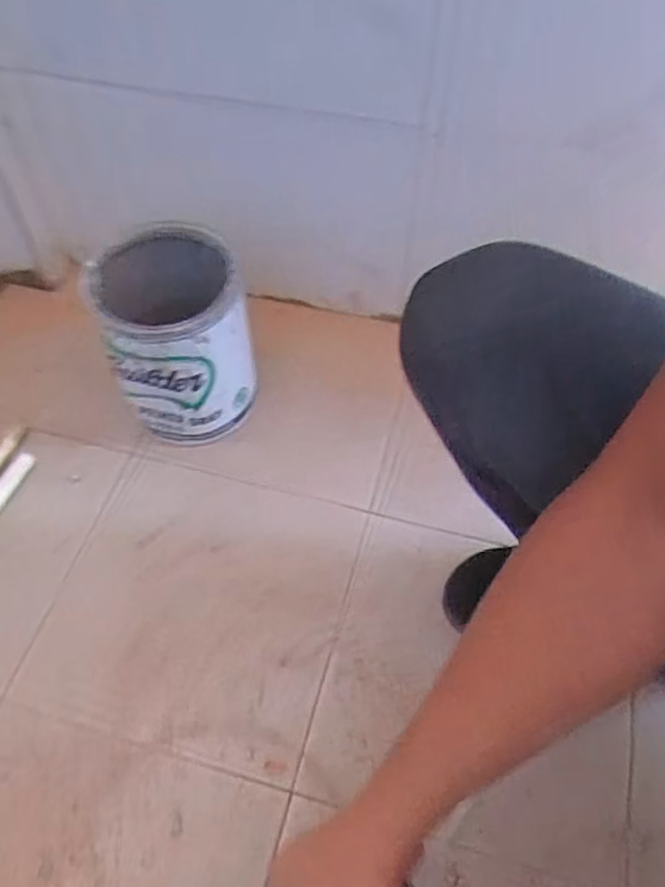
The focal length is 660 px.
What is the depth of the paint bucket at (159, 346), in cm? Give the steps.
Edges: (140, 232), (214, 439)
True size ≈ 25.4 cm
Size in the image = √((214 − 140)² + (439 − 232)²) = 220 px
Depth = focal length × true size / size in the image = 660 × 25.4 / 220 = 76.2 cm
